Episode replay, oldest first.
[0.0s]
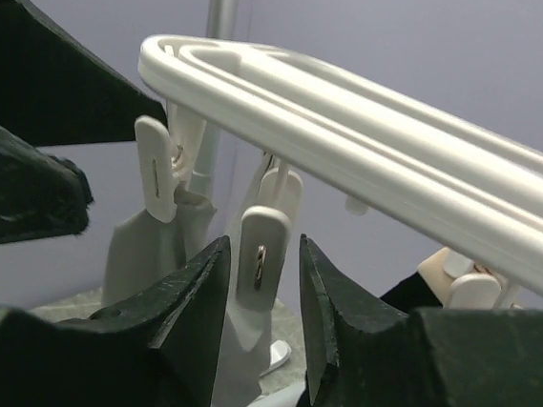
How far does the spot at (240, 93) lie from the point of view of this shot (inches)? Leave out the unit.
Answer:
4.2
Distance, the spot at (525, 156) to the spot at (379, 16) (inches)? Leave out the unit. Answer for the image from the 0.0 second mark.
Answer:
15.3
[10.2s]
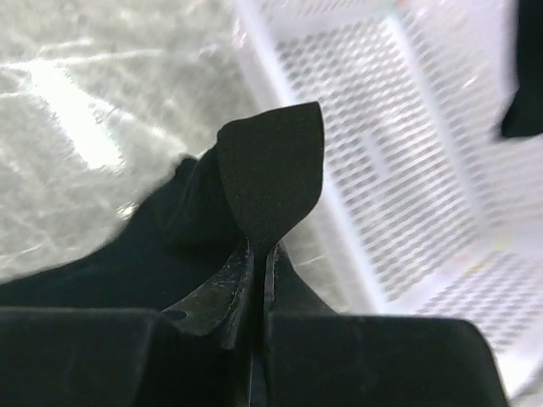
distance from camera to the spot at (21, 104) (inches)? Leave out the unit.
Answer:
9.8
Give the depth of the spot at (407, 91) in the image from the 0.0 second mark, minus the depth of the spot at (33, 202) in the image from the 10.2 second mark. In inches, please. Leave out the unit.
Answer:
8.9
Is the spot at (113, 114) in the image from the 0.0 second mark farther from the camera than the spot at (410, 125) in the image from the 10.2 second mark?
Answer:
no
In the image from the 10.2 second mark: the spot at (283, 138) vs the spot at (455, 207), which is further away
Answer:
spot at (455, 207)
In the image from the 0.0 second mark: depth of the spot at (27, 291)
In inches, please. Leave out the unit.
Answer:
23.7
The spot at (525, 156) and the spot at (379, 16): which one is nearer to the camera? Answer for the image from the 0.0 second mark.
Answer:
spot at (525, 156)
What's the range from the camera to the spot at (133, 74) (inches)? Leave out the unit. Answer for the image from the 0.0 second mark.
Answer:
22.0
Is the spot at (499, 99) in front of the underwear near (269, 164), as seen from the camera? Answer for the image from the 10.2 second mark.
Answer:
no
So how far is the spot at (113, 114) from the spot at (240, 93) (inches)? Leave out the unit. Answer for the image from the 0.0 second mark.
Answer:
2.4
